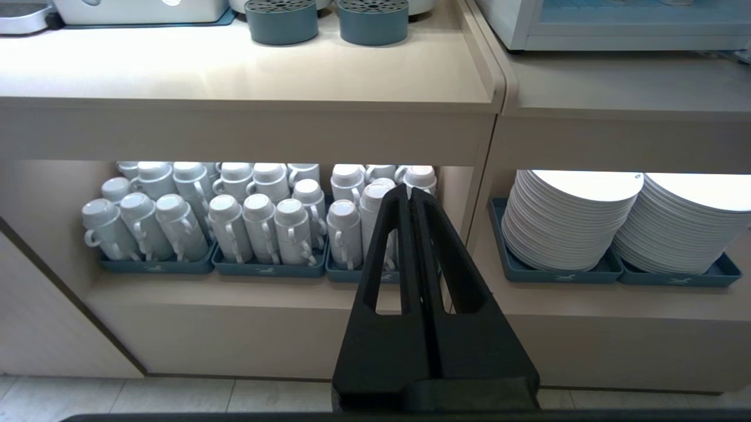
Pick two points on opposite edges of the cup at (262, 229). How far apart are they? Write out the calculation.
Actual size ≈ 6.6 cm
Edges: (246, 231), (275, 228)
Size in pixels = sqrt((275 - 246)^2 + (231 - 228)^2) = 29 px
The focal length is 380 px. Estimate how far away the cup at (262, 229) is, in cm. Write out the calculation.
Depth = focal length * actual size / size in pixels = 380 * 6.6 / 29 = 86.5 cm
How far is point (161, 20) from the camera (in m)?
0.708
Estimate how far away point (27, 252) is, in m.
0.727
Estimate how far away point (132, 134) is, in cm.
53.3
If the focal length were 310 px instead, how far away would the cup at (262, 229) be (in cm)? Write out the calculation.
Depth = focal length * actual size / size in pixels = 310 * 6.6 / 29 = 70.6 cm
